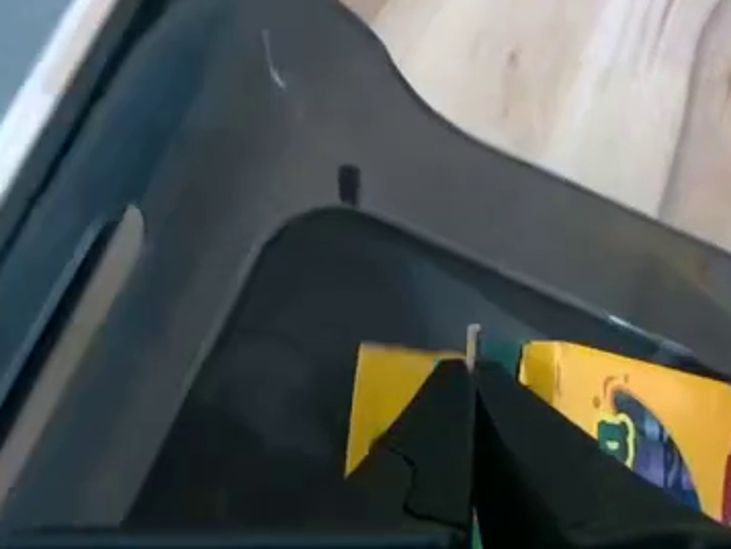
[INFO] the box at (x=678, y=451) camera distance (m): 0.11
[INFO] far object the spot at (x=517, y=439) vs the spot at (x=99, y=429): spot at (x=99, y=429)
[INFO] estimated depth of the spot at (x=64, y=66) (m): 0.17
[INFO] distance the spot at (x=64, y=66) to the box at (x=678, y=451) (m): 0.16
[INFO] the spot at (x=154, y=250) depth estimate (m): 0.17
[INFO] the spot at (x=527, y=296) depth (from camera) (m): 0.17
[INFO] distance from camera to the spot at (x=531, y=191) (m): 0.18
